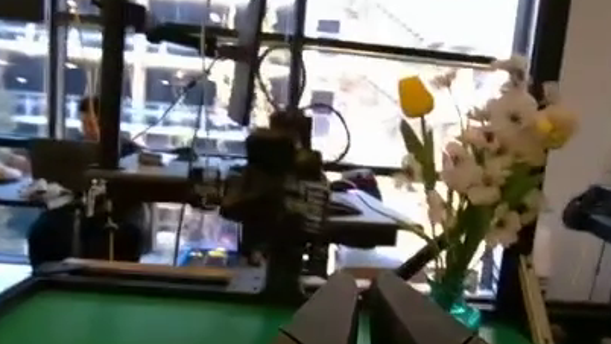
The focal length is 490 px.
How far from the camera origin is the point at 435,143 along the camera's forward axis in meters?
0.529

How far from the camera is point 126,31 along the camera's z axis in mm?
1137

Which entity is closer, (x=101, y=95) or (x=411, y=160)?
(x=411, y=160)

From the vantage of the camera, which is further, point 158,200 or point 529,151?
point 158,200

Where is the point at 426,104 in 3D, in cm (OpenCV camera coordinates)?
(13.2, -7.3, 53.7)

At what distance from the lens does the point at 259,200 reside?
23.36 inches

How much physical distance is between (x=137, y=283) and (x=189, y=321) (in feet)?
0.471

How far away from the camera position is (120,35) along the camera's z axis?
112.6 centimetres

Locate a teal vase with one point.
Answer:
(452, 297)

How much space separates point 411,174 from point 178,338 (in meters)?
0.361

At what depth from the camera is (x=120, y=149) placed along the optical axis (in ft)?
3.973

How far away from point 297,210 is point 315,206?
24 mm

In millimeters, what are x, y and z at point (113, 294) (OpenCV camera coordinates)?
(-299, 191, 762)

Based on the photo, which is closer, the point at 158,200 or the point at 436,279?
the point at 436,279

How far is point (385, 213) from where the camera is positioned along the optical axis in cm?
137.5

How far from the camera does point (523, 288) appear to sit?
0.743m

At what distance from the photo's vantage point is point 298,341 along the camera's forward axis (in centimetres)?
6.8

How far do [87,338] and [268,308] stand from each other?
265 millimetres
